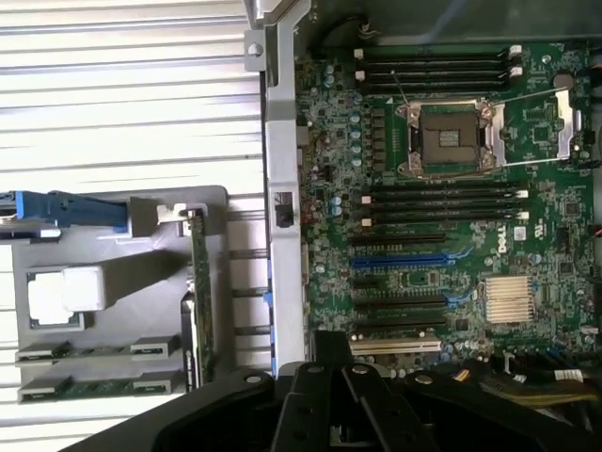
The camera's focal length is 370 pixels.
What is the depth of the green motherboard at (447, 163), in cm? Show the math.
Actual span ≈ 30.2 cm
Edge pixels: (443, 46), (455, 361)
Span in the image = sqrt((455 - 443)^2 + (361 - 46)^2) = 315 px
Depth = focal length * actual span / span in the image = 370 * 30.2 / 315 = 35.5 cm
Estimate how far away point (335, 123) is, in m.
0.354
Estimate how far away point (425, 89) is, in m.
0.352
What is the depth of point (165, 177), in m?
0.377
